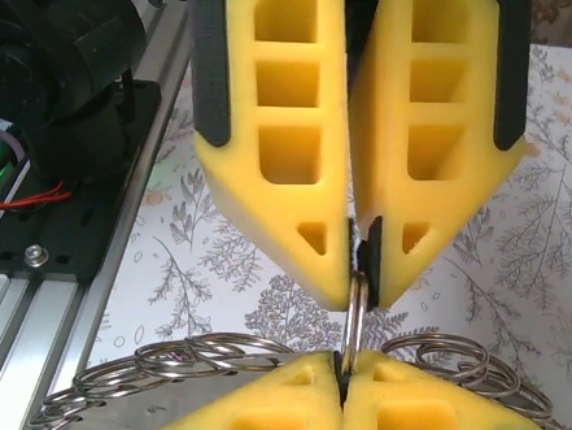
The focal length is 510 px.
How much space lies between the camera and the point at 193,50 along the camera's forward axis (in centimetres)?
8.3

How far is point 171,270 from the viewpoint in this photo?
1.124 feet

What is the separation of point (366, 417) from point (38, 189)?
14.08 inches

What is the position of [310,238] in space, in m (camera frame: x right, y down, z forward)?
(0.004, 0.004, 0.089)

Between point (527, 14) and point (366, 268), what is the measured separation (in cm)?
5.3

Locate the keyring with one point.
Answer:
(112,394)

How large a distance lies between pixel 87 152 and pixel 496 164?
31.8 centimetres

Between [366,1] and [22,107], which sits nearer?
[366,1]

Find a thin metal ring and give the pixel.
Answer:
[357, 321]

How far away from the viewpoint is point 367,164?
9.5 cm

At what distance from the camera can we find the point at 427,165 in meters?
0.09

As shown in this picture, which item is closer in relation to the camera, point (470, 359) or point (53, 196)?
point (470, 359)

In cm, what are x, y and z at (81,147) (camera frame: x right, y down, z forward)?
(-13.5, -4.5, 34.7)

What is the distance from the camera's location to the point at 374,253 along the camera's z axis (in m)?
0.09

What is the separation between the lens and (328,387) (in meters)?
0.08

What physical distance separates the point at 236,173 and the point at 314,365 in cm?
3.4

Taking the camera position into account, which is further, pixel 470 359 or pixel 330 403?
pixel 470 359

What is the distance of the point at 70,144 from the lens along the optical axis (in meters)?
0.34

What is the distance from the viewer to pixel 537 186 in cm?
40.1
